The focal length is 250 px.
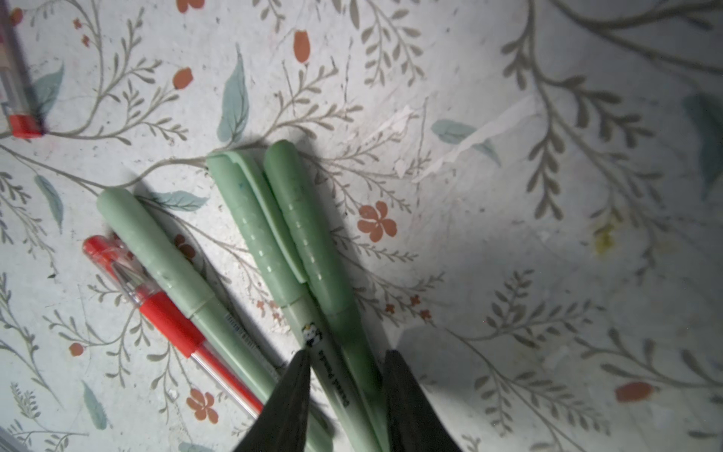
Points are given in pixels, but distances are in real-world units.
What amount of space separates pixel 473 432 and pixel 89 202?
0.624ft

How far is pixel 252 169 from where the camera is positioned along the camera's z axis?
0.276ft

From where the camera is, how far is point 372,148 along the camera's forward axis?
8.8cm

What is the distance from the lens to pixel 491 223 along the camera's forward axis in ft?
0.279

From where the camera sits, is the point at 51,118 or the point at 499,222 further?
the point at 51,118

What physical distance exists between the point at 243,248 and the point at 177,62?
0.232ft

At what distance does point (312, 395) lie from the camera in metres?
0.071

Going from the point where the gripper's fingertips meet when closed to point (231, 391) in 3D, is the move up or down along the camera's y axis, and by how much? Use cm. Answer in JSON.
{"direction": "down", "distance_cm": 2.0}

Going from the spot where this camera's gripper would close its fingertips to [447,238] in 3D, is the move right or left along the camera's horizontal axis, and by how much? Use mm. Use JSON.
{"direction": "right", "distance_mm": 33}

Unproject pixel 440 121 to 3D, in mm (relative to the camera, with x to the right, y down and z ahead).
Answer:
(30, -31, 83)

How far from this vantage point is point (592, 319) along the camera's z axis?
0.276 feet

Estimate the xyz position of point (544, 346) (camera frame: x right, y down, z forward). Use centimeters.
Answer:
(6.8, 4.1, 8.8)

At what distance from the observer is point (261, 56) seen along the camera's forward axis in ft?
0.296

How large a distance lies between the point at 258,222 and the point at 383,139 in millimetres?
50

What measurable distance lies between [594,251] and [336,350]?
91 mm

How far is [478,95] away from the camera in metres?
0.079

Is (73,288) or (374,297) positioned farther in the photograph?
(73,288)

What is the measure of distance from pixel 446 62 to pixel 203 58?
87 millimetres

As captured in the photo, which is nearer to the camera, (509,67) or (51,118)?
(509,67)

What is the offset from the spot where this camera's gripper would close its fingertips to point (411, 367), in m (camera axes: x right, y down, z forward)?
(0.023, 0.003, 0.004)

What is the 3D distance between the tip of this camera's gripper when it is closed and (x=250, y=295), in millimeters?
50

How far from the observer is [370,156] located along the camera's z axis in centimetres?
8.9

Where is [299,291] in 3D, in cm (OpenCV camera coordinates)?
(-1.8, 2.3, 9.0)

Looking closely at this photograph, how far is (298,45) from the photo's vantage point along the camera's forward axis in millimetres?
87

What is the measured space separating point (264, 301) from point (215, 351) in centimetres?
3.3
